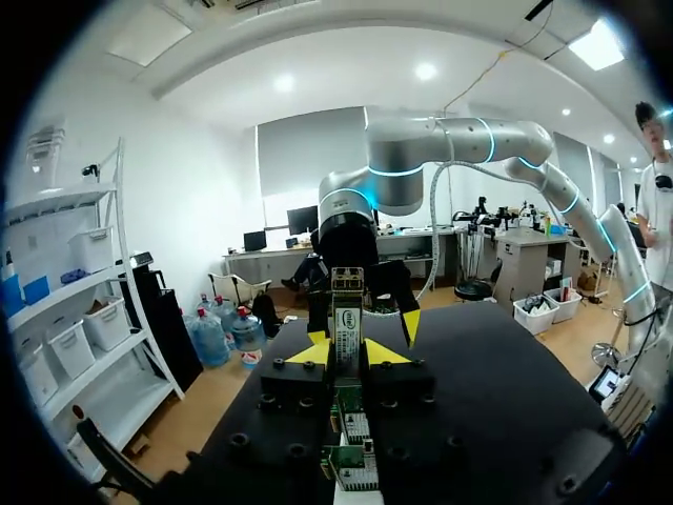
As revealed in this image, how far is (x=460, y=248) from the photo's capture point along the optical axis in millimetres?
2477

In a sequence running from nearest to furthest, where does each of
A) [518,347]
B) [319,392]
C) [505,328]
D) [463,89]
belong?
[319,392] < [518,347] < [505,328] < [463,89]

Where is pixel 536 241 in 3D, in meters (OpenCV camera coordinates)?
(1.715, -0.143, 1.451)

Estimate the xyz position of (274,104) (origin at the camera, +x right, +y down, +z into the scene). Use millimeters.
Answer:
(-919, -1949, 2229)

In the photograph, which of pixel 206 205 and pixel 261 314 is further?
pixel 206 205

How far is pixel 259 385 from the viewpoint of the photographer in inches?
15.12

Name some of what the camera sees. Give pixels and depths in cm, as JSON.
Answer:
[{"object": "module", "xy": [346, 309], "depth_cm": 10.1}]

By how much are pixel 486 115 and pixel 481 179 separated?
102.6 cm

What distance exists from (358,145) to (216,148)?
6.330ft

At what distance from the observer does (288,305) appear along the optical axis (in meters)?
2.672

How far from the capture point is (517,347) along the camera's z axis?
1.213 feet

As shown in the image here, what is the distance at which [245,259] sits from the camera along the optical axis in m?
3.012

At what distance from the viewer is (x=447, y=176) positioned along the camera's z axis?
2.626 m

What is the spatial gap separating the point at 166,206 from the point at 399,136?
2.246 m

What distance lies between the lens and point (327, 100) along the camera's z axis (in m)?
2.354

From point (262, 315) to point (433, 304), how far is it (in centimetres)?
184.0

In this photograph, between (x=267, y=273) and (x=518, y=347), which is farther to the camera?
(x=267, y=273)

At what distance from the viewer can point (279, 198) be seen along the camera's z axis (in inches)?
117.92
